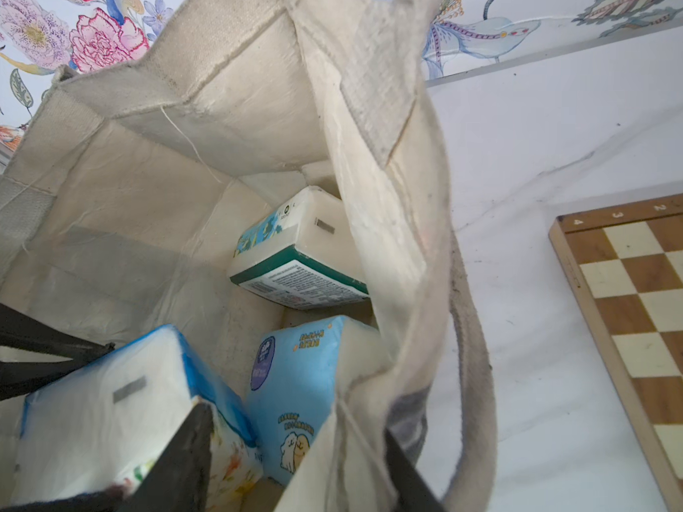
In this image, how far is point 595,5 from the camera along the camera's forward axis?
1.402 feet

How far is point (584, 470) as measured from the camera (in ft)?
0.914

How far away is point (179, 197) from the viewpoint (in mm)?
260

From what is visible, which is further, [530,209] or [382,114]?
[530,209]

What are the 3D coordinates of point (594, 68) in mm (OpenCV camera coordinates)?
(268, -192, 409)

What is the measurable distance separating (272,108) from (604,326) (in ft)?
0.908

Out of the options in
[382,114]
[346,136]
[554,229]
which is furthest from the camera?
[554,229]

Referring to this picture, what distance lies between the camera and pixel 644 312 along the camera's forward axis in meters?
0.281

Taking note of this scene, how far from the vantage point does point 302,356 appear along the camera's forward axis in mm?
239

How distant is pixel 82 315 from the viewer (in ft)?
0.758

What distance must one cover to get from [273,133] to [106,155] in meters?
0.110

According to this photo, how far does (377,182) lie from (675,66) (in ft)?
1.450

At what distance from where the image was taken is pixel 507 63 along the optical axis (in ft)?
1.491

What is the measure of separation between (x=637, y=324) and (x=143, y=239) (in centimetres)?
37.2

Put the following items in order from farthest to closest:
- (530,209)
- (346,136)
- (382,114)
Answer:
1. (530,209)
2. (346,136)
3. (382,114)

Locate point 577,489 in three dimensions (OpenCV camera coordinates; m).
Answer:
(0.157, 0.149, 0.275)

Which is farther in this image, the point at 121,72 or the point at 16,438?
the point at 16,438

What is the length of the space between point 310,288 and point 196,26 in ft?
0.617

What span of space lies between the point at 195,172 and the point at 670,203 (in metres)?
0.369

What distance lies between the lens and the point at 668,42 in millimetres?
401

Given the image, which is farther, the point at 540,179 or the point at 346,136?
the point at 540,179

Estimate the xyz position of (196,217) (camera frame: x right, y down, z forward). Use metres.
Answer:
(-0.133, -0.033, 0.286)

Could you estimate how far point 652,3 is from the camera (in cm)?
42.8
